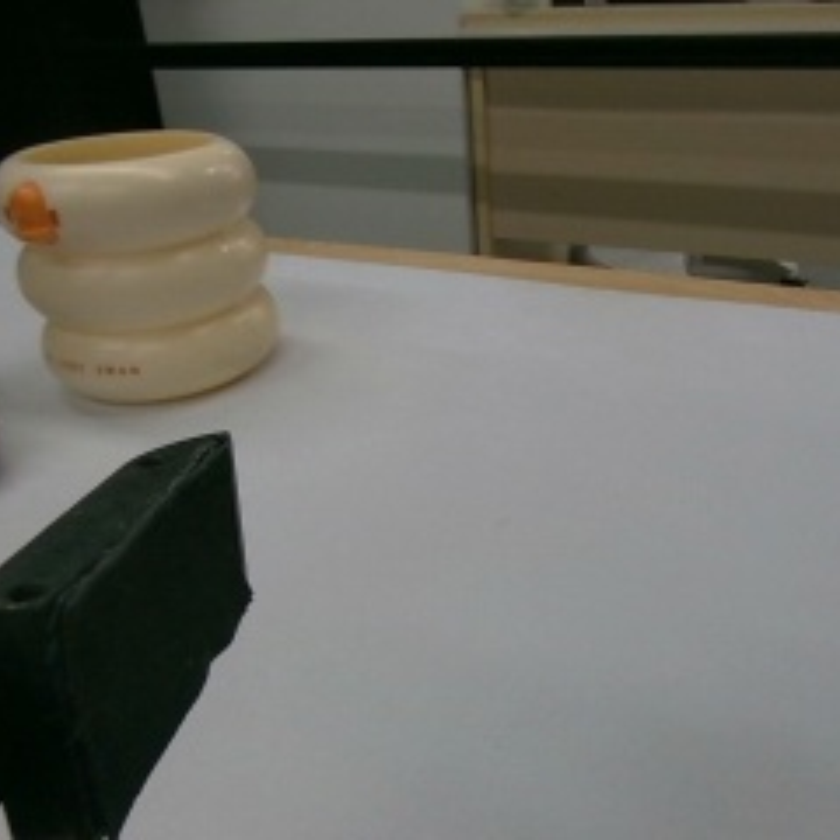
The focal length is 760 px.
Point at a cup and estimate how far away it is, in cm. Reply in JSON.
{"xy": [141, 264], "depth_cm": 29.6}
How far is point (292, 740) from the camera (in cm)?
17.6
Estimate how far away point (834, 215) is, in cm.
131.7
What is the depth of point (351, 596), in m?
0.22
